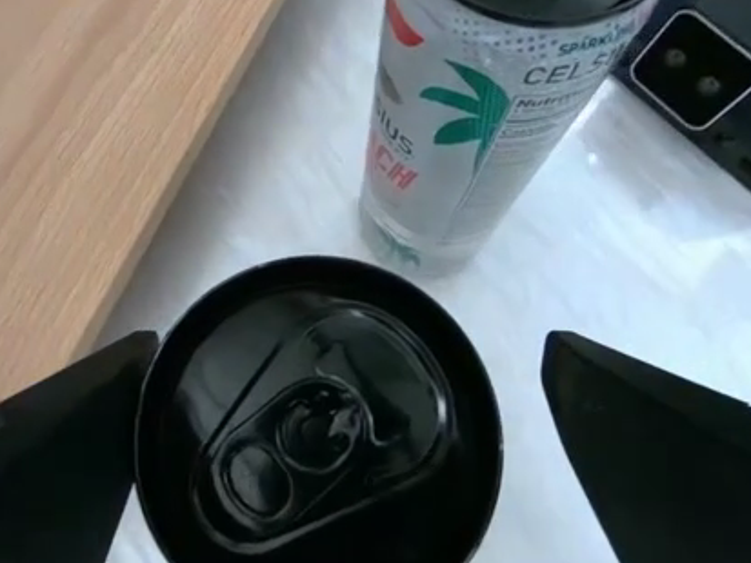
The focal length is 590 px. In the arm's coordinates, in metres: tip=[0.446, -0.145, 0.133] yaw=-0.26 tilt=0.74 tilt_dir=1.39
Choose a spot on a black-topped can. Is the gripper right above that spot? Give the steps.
Black-topped can: at (315, 411)
Spot straight below the gripper: (346, 354)
Gap right in the picture ≈ -0.005 m
Gap up in the picture ≈ -0.012 m
Picture right, in the arm's axes = (cos(yaw), sin(yaw)) = (cos(-0.26), sin(-0.26)) = (0.966, -0.257)
Picture up, in the arm's axes = (-sin(yaw), cos(yaw)) = (0.257, 0.966)
Move = gap right × picture right + gap up × picture up = -0.005 × (0.966, -0.257) + (-0.012) × (0.257, 0.966) = (-0.008, -0.010) m
Goal = tip + move = (0.446, -0.145) + (-0.008, -0.010) = (0.438, -0.155) m
Distance to move = √((-0.008)² + (-0.010)²) = 0.013 m
Lined up (within 0.02 m)? 0.013 < 0.02, so yes
